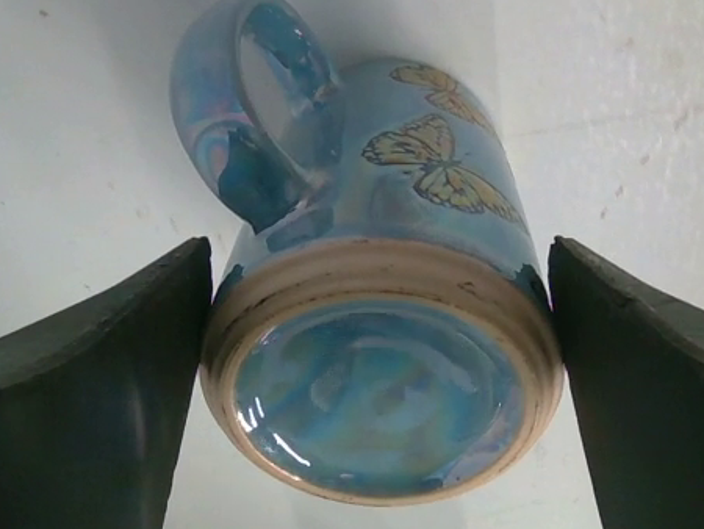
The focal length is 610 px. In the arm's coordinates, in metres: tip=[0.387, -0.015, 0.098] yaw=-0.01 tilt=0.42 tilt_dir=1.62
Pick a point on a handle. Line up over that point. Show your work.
Handle: pixel (258, 176)
Going straight down, the gripper lands at: (384, 252)
Error right in the picture ≈ -0.026 m
Error up in the picture ≈ 0.024 m
Picture right, in the arm's axes = (cos(yaw), sin(yaw)) = (cos(-0.01), sin(-0.01)) = (1.000, -0.010)
Picture up, in the arm's axes = (-sin(yaw), cos(yaw)) = (0.010, 1.000)
Move = error right × picture right + error up × picture up = -0.026 × (1.000, -0.010) + 0.024 × (0.010, 1.000) = (-0.026, 0.024) m
New position = tip + move = (0.387, -0.015) + (-0.026, 0.024) = (0.361, 0.009) m
Distance to move = √((-0.026)² + 0.024²) = 0.035 m
Lined up before moving (within 0.02 m)? 0.035 ≥ 0.02, so no
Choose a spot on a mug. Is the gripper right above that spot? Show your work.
Mug: pixel (380, 370)
Going straight down, the gripper lands at: (384, 252)
Error right in the picture ≈ 0.001 m
Error up in the picture ≈ -0.007 m
Picture right, in the arm's axes = (cos(yaw), sin(yaw)) = (cos(-0.01), sin(-0.01)) = (1.000, -0.010)
Picture up, in the arm's axes = (-sin(yaw), cos(yaw)) = (0.010, 1.000)
Move = error right × picture right + error up × picture up = 0.001 × (1.000, -0.010) + (-0.007) × (0.010, 1.000) = (0.001, -0.007) m
New position = tip + move = (0.387, -0.015) + (0.001, -0.007) = (0.388, -0.022) m
Distance to move = √(0.001² + (-0.007)²) = 0.007 m
Lined up (within 0.02 m)? 0.007 < 0.02, so yes
